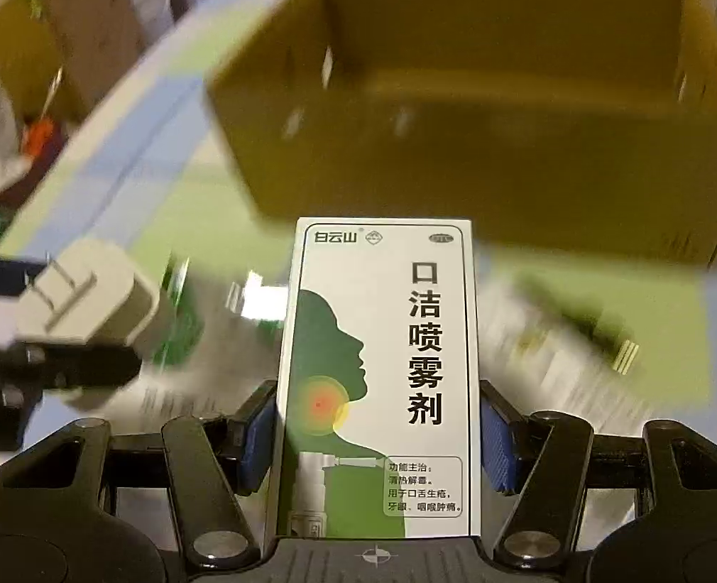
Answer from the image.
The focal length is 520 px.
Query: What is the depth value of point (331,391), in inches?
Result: It's about 5.2in away.
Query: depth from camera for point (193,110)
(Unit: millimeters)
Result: About 541mm from the camera.
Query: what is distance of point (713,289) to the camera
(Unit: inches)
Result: I'd estimate 11.9in.
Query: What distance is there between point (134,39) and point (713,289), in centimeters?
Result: It's about 154.5cm.
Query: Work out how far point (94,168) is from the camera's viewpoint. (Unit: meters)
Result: I'd estimate 0.515m.
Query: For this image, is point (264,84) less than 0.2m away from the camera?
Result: No
